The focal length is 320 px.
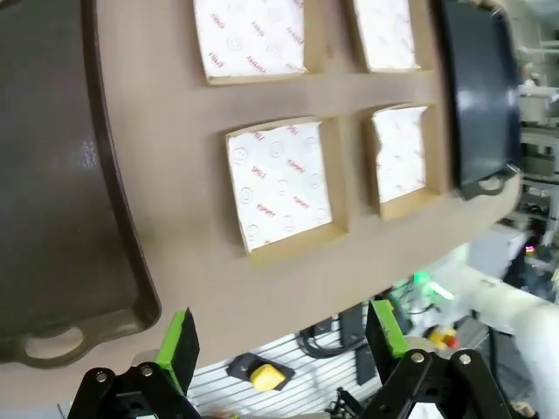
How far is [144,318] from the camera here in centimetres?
30.3

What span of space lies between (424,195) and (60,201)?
47.7 cm

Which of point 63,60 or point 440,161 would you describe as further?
point 440,161

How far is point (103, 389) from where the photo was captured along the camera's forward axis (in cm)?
7.8

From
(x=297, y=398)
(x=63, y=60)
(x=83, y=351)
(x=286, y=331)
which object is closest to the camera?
(x=63, y=60)

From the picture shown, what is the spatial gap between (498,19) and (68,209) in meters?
0.826

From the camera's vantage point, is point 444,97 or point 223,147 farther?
point 444,97

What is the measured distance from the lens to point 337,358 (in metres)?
0.687

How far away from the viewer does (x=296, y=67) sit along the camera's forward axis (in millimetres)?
326

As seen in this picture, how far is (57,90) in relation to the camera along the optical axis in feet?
0.745

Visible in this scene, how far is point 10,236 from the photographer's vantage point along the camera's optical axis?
234mm

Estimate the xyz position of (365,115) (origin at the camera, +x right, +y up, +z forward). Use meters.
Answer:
(0.111, 0.125, 0.380)

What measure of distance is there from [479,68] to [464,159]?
0.184 m

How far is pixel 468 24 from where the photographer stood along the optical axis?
42.9cm

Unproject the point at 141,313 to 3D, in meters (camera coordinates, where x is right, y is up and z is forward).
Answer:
(-0.147, -0.107, 0.306)

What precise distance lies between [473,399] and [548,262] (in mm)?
2393

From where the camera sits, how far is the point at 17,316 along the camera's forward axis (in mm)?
251

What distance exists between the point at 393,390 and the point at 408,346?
0.027 meters

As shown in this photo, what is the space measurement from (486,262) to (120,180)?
2148 mm

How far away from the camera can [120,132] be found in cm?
26.8

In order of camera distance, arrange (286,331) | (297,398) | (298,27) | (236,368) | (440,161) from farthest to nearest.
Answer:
(297,398), (236,368), (440,161), (286,331), (298,27)

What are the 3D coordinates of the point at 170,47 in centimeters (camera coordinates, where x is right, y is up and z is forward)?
(-10.6, 16.3, 26.7)

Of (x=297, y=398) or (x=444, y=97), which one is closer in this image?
(x=444, y=97)
